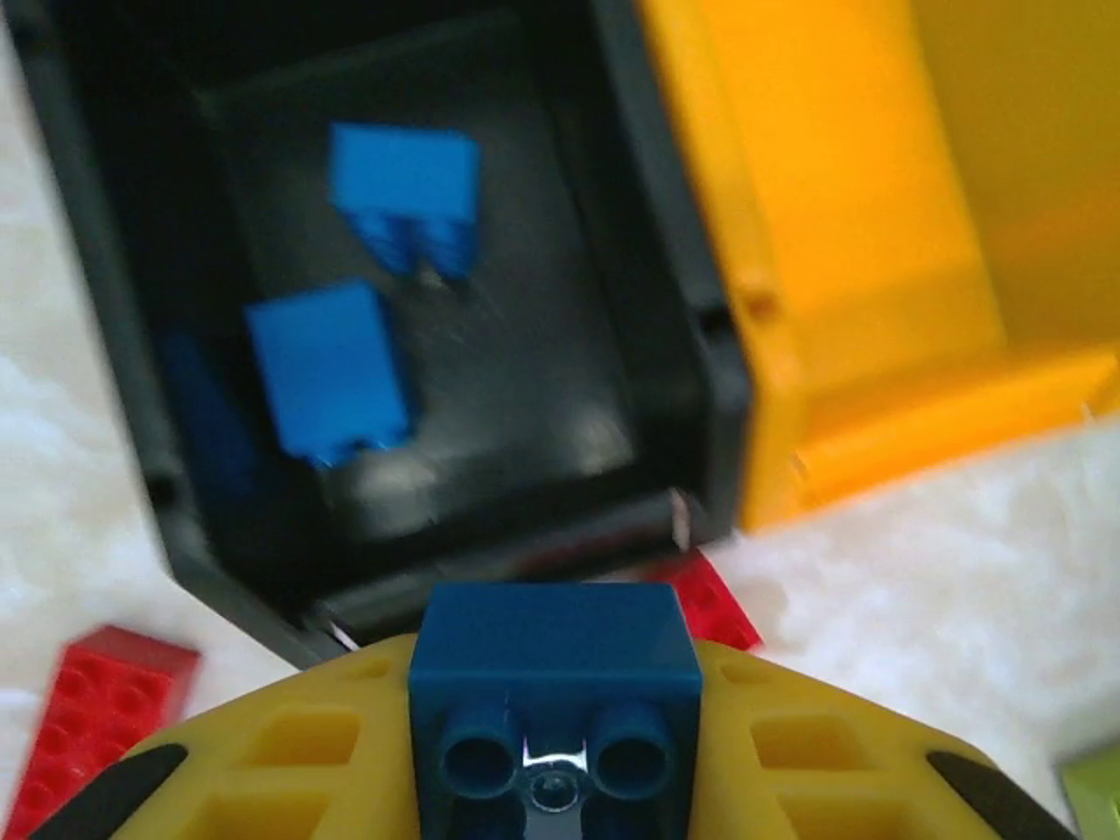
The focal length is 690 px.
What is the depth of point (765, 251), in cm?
13.5
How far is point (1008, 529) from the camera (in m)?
0.222
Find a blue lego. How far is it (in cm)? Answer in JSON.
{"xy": [553, 692], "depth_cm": 7.1}
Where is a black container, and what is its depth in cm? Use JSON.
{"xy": [581, 375], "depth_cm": 21.1}
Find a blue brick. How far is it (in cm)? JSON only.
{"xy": [324, 342], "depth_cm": 17.5}
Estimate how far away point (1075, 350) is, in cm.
18.3
